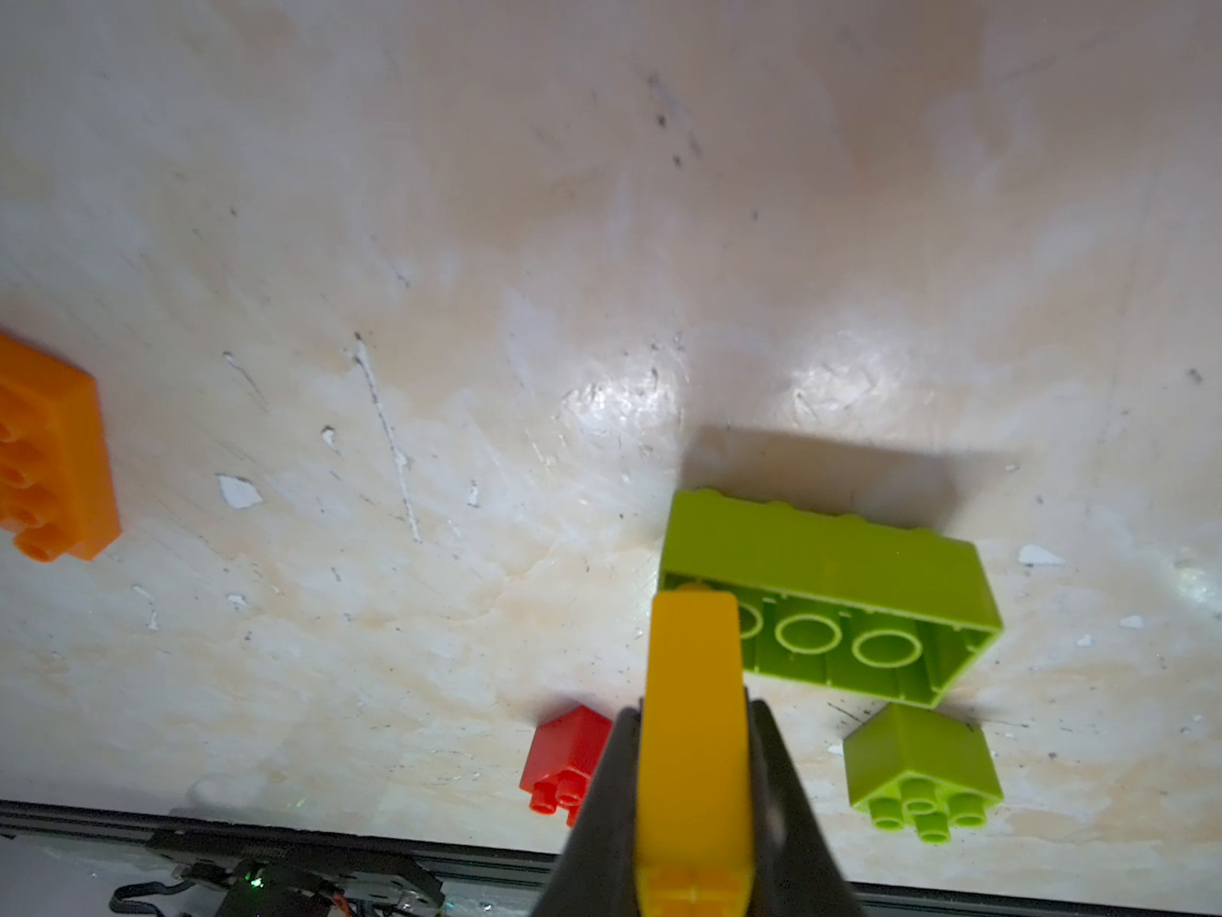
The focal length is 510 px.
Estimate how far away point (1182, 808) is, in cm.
17.7
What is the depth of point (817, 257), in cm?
8.4
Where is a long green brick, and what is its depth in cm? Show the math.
Location: (869, 613)
Opposite edges: (661, 569), (1001, 632)
Span in the image = sqrt((1001 - 661)**2 + (632 - 569)**2) = 346 px
Actual span ~ 6.4 cm
Depth = focal length * actual span / span in the image = 510 * 6.4 / 346 = 9.4 cm
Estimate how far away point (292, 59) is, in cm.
7.6
